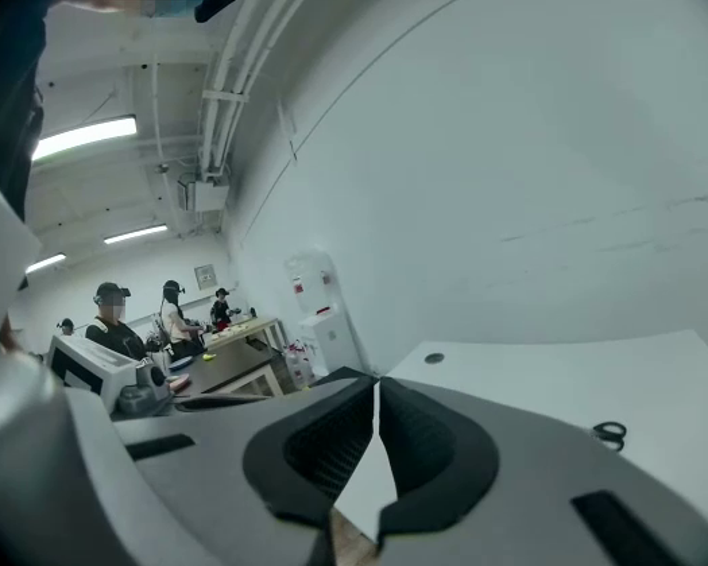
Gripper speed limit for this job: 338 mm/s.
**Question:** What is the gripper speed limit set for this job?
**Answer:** 338 mm/s

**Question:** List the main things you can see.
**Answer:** Gripper jaws, white table, scissors, water dispenser, people, work tables, ceiling lights, pipes

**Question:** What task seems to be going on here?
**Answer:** Unclear; the gripper is empty above a table

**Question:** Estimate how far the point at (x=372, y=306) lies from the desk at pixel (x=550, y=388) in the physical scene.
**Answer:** About 40.8in.

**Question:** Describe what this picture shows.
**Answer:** A wide-angle view past a gripper's dark jaws shows a white tabletop with scissors beside a plain wall, with people wearing headgear at work tables in the background.

